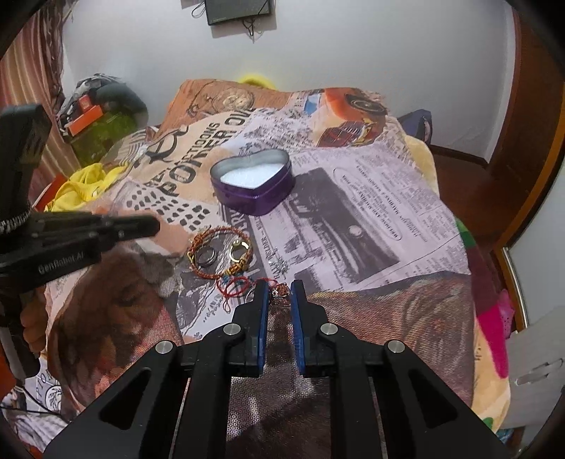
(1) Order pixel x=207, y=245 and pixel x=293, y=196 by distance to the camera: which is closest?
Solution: pixel x=207, y=245
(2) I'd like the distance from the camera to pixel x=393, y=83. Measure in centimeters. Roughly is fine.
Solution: 103 cm
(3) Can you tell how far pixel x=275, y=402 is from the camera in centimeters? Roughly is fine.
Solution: 11 cm
